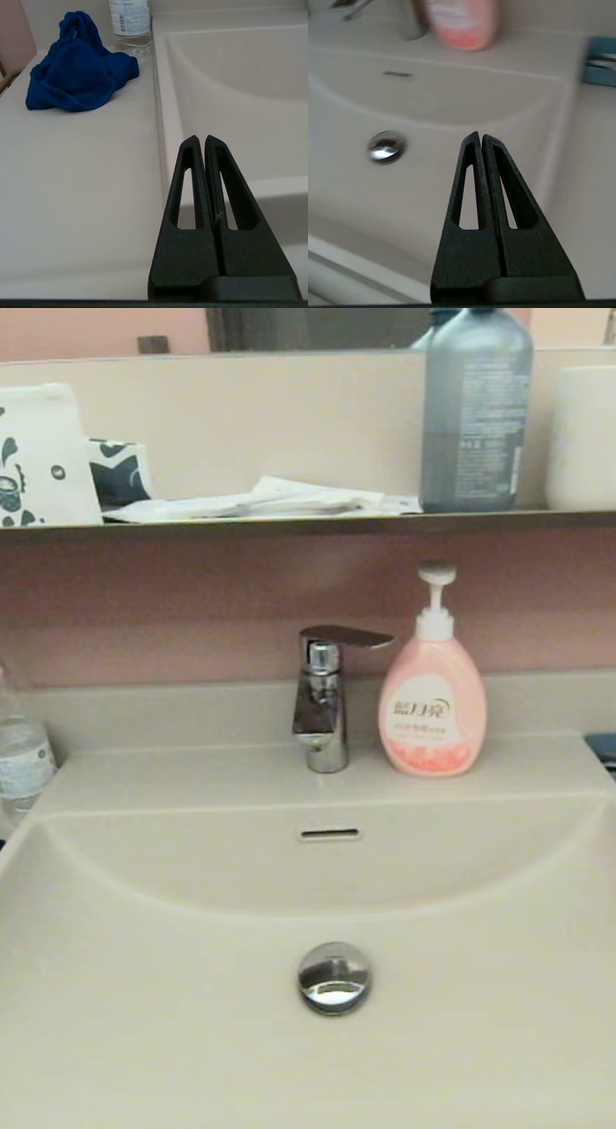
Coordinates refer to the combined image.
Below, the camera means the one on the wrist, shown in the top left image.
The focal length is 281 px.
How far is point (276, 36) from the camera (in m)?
0.438
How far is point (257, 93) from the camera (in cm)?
46.9
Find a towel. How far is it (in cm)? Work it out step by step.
Position in the image: (78, 73)
Edge pixels: (47, 53), (104, 103)
Size in pixels = sqrt((104 - 47)^2 + (103 - 53)^2) = 76 px
Physical size: about 9.3 cm
Distance = focal length * physical size / size in pixels = 281 * 9.3 / 76 = 34.4 cm
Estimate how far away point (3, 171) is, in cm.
27.2
